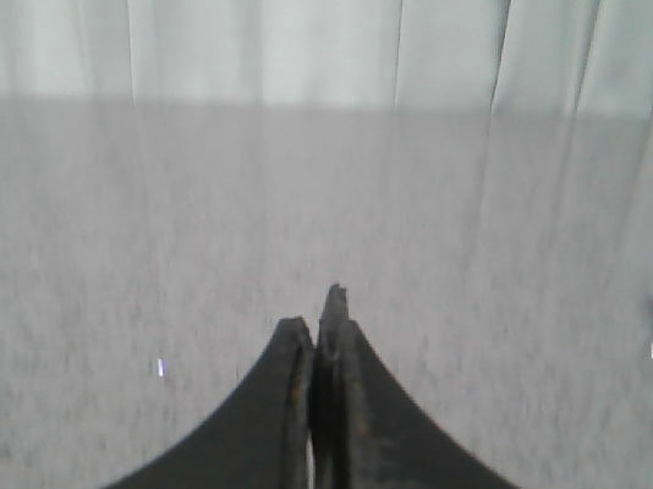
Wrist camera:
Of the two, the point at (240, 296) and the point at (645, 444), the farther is the point at (240, 296).
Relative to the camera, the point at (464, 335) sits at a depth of 28.7cm.
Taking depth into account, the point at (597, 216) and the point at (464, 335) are 19.9cm apart.
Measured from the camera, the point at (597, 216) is 42.8cm away.
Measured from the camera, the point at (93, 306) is 30.3cm away.
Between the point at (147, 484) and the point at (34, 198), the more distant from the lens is the point at (34, 198).
